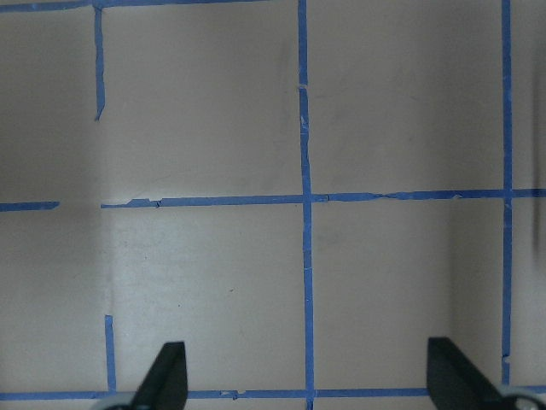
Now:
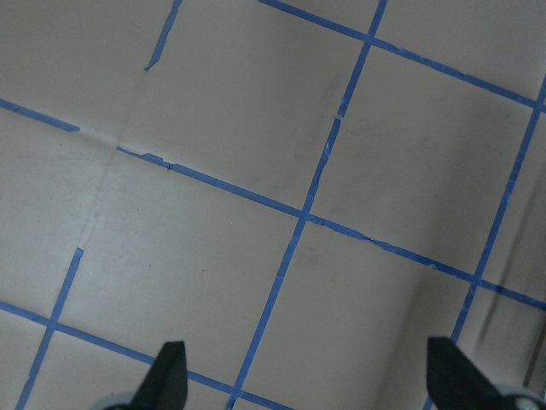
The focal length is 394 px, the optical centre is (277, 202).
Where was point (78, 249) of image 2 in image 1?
[106, 317]
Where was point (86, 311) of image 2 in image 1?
[138, 371]
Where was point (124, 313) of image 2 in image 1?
hidden
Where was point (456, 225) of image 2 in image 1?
[466, 146]
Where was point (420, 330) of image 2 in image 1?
[470, 267]
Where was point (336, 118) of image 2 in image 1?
[300, 88]
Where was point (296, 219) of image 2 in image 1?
[301, 204]
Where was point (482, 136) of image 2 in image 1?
[457, 43]
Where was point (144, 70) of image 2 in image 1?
[95, 120]
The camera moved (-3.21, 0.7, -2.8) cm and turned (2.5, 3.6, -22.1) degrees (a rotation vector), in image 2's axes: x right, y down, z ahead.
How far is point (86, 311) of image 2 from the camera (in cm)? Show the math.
Same point in image 1: (138, 371)
Lens distortion: small
Corrected for the turn = (138, 371) rotated by (-2.5, -3.6, 22.1) degrees = (47, 323)
Parallax in x = 47 - 86 = -39 px
Pixels from centre = 47 - 277 = -230 px
Depth = (focal length * move right - pixels from centre * move ahead) / parallax = (394 * (-3.21) - (-230) * (-2.8)) / (-39) = (-1264.74 - 644) / (-39) = -1908.74 / (-39) = 48.9 cm
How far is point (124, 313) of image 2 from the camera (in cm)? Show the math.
Same point in image 1: hidden, so can't triangulate
Depth by eye: about 49.4 cm
